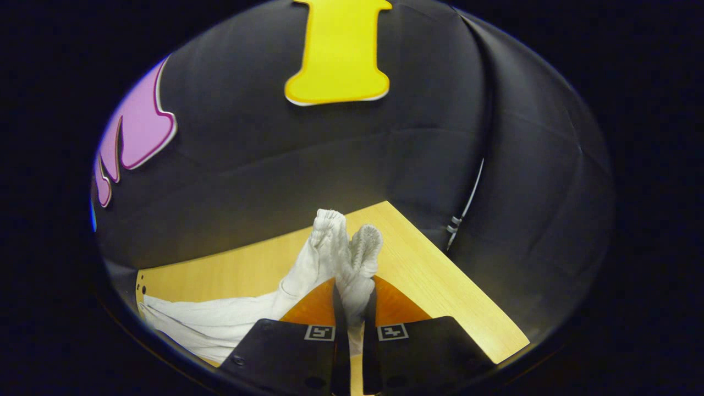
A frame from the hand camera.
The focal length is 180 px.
Q: Give the 3D distance separating the spot at pixel (x=330, y=298) and the spot at pixel (x=477, y=104). Reply in plain English.
A: Roughly 19.6 inches.
Q: From this vantage point, how far off is the spot at pixel (x=330, y=298)? Reply in plain English.
A: Depth: 4.0 inches.
Q: Judge whether the spot at pixel (x=477, y=104) lies more than 4.9 inches away from the camera.
A: yes
Q: In the actual world, the spot at pixel (x=310, y=302) is how far from the spot at pixel (x=293, y=197)? Reply in plain English.
A: approx 10.6 inches
